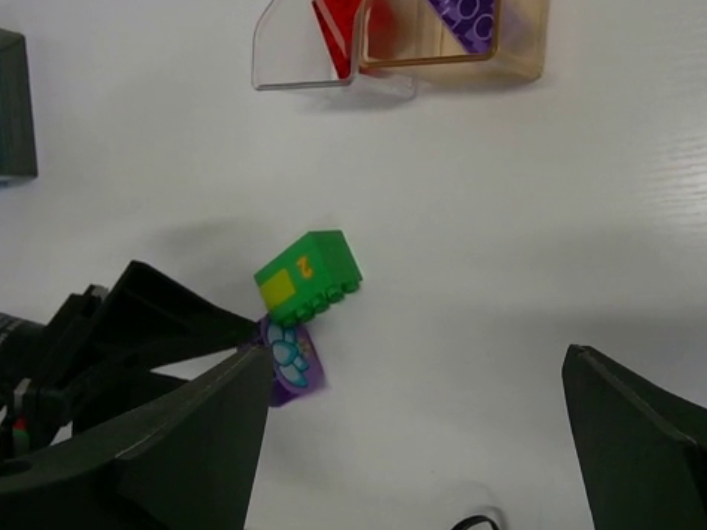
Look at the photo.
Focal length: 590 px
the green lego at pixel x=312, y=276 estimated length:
70 mm
